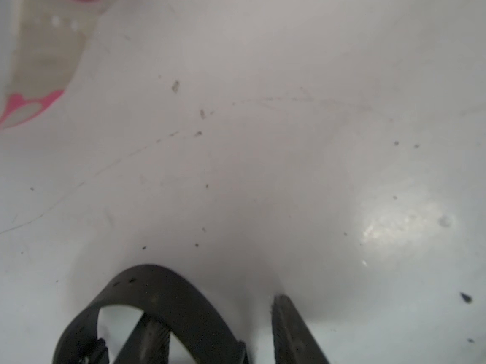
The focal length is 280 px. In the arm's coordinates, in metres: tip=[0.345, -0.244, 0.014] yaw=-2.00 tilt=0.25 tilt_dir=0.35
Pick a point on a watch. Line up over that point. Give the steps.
Watch: at (151, 284)
Where the gripper would land: (230, 306)
Error right in the image ≈ -0.026 m
Error up in the image ≈ 0.011 m
Image right, in the arm's axes = (cos(yaw), sin(yaw)) = (cos(-2.00), sin(-2.00)) = (-0.416, -0.909)
Image up, in the arm's axes = (-sin(yaw), cos(yaw)) = (0.909, -0.416)
Move = error right · image right + error up · image up = -0.026 · (-0.416, -0.909) + 0.011 · (0.909, -0.416) = (0.021, 0.019) m
New position = tip + move = (0.345, -0.244) + (0.021, 0.019) = (0.366, -0.225) m
Length of the move = √(0.021² + 0.019²) = 0.028 m
Lined up before moving (within 0.02 m)? 0.028 ≥ 0.02, so no
